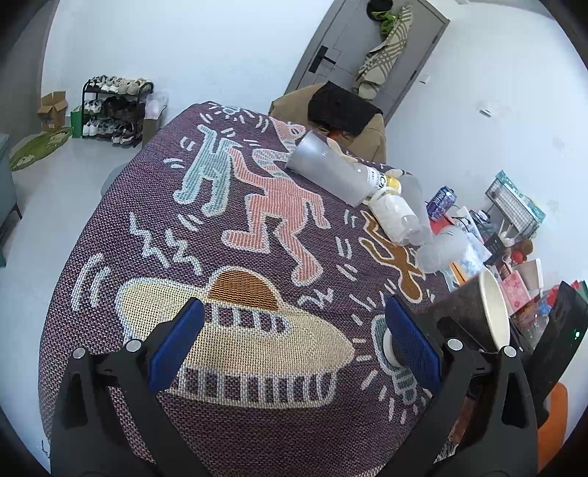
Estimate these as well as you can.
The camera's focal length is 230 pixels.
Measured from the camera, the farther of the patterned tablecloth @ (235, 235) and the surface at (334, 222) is the surface at (334, 222).
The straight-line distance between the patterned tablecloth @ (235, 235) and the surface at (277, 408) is 19 centimetres.
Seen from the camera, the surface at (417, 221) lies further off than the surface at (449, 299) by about 22 centimetres.
